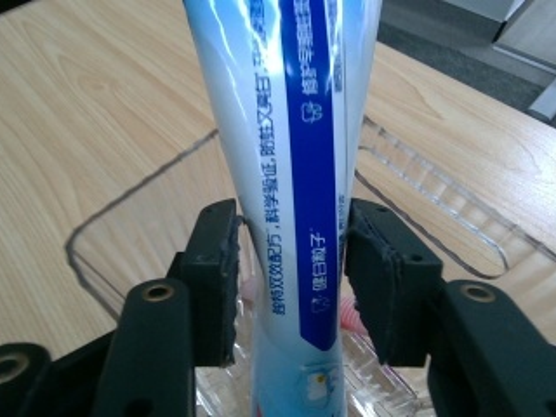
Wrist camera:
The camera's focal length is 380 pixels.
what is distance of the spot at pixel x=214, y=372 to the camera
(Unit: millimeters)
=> 180 mm.
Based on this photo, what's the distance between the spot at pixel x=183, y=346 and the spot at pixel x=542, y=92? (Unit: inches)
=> 56.3 in.
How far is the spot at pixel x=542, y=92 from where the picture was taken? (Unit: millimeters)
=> 1172 mm.
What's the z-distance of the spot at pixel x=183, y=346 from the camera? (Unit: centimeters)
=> 5.5 cm.
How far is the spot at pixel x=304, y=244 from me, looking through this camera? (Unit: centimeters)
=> 8.0 cm.
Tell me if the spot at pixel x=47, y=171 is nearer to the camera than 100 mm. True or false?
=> False.
